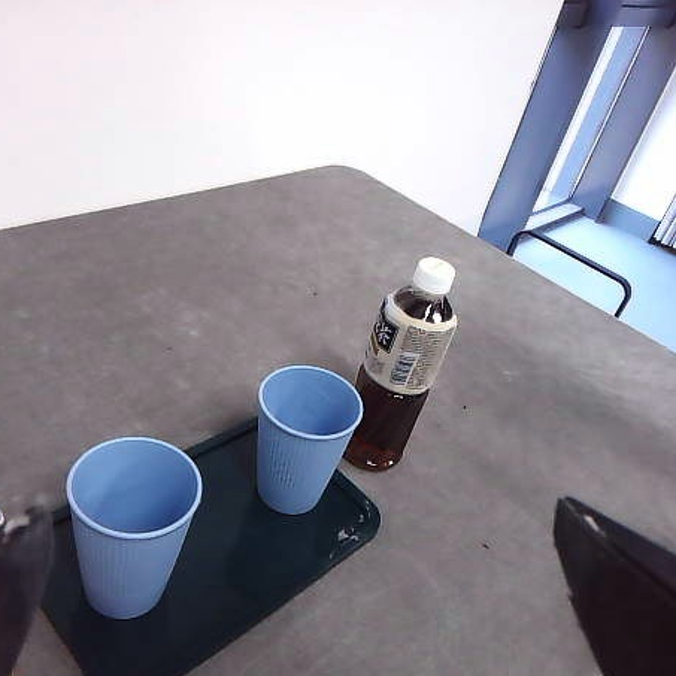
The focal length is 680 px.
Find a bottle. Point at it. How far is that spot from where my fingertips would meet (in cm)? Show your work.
Where the fingertips would meet: at (310, 521), depth ≈ 12.3 cm
Bottle: at (415, 324), depth ≈ 54.1 cm
Forward = object depth - fingertip depth = 54.1 - 12.3 = 41.8 cm
Right of the fingertips ≈ 8.7 cm
Down from the fingertips ≈ -5.7 cm
Distance = √(forward² + right² + down²) = √(41.8² + 8.7² + (-5.7)²) = 43.1 cm
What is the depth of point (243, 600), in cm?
50.8
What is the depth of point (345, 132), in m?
1.194
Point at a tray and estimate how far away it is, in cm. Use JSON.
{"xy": [249, 558], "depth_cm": 53.7}
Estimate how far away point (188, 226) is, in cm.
94.3
